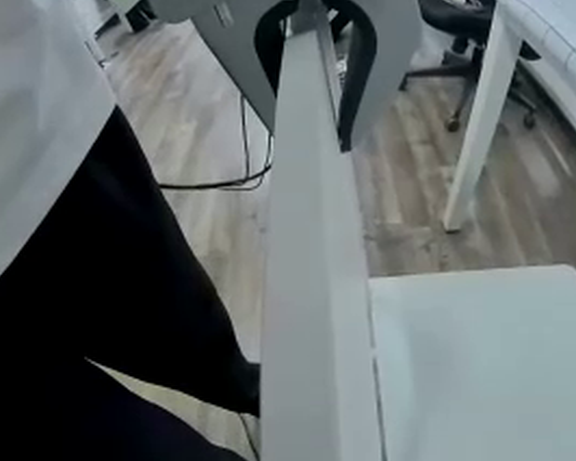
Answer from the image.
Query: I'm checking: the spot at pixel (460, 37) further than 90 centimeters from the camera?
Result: yes
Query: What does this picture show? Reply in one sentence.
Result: It shows an indoor room with a wood-look floor, white furniture surfaces, a wheeled office chair base, and a person in dark trousers standing on the left.
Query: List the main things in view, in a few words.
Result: Person's legs, white surfaces, table leg, office chair base, black cables, floor
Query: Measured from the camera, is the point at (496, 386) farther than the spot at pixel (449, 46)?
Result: no
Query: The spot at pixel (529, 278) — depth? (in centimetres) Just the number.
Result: 46
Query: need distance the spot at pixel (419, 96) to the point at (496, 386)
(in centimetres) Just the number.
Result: 154
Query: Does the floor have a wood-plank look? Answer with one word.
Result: Yes
